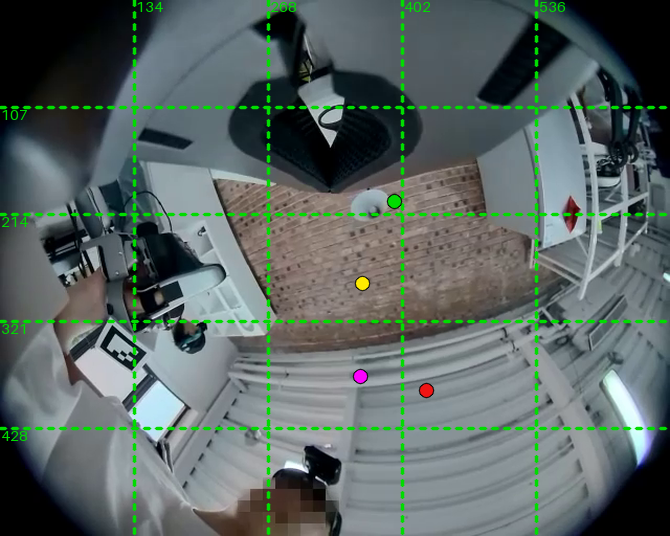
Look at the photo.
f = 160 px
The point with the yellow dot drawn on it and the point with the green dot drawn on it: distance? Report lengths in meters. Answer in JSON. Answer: {"answer_m": 0.70}
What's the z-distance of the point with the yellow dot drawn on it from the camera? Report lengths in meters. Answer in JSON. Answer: {"answer_m": 1.33}
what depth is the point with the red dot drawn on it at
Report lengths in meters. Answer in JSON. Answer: {"answer_m": 1.16}
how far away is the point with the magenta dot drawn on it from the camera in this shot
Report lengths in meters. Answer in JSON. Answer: {"answer_m": 1.33}
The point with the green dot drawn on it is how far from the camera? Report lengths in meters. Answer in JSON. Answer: {"answer_m": 1.04}
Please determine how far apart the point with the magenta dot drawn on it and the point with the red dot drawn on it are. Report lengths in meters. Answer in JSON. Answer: {"answer_m": 0.67}
